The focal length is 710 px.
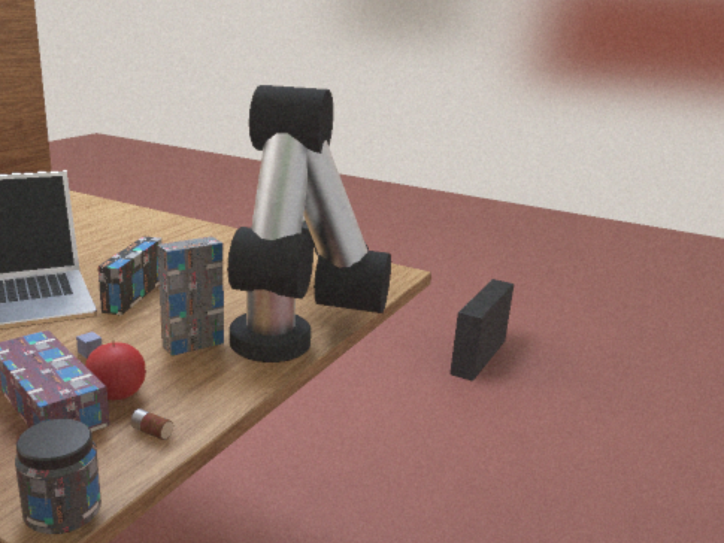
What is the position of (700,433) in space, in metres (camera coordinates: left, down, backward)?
(-1.124, 0.544, -2.468)

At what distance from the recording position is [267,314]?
1.094 meters

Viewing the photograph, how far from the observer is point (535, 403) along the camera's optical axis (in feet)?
8.422

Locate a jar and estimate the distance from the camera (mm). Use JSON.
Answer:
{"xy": [57, 476], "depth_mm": 681}

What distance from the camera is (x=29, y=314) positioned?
3.837 feet

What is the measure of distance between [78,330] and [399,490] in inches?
46.79

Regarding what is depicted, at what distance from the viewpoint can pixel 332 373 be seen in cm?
265.7

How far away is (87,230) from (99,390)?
34.18 inches

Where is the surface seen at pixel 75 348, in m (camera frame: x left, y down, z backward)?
(0.456, 0.122, -1.093)

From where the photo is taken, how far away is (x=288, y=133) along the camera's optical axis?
1.079 m

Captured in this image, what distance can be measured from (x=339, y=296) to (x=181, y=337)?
0.260 meters

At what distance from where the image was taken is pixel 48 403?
833 mm

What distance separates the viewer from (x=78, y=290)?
1.279 m

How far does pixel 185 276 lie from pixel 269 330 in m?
0.155

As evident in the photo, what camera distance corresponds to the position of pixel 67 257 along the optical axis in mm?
1364
